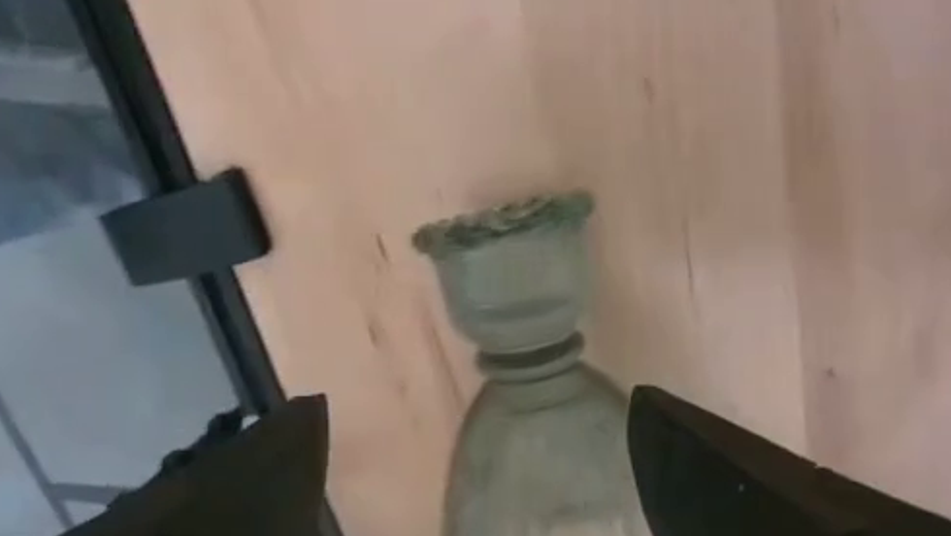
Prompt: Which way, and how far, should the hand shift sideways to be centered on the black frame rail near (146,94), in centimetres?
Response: 8.8 to the left

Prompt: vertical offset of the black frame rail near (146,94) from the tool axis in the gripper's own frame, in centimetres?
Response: 5.0 up

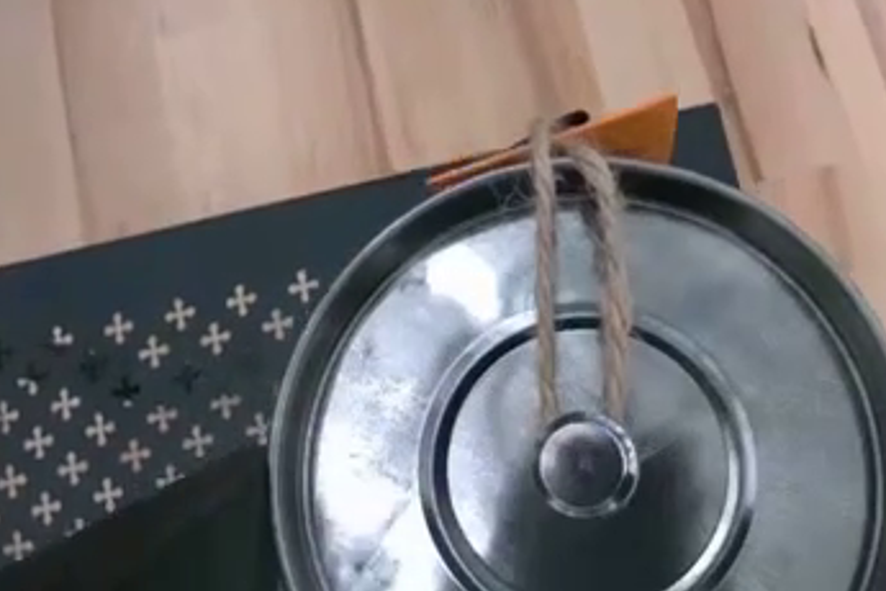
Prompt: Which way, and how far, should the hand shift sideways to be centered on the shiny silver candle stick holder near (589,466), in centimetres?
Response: 0.2 to the left

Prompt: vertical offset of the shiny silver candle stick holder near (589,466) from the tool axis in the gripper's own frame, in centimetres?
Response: 1.0 up

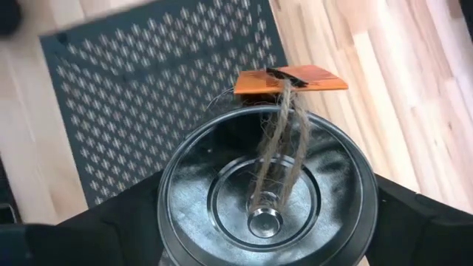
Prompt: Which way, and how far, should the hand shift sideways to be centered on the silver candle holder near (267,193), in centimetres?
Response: 0.1 to the right

